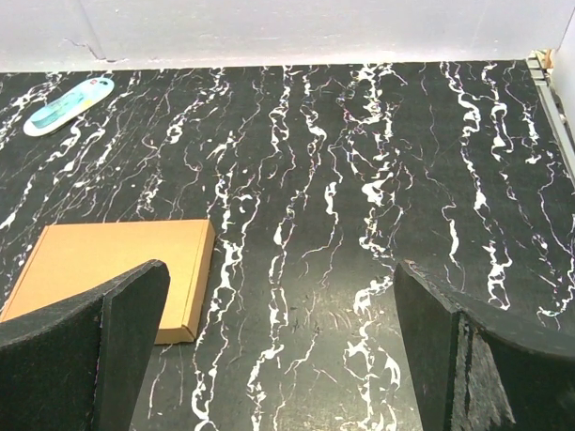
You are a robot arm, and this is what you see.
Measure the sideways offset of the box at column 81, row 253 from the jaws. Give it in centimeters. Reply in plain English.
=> I need to move sideways to line up with the box, and the move is 23.2cm to the left.
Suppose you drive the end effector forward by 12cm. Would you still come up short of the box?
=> yes
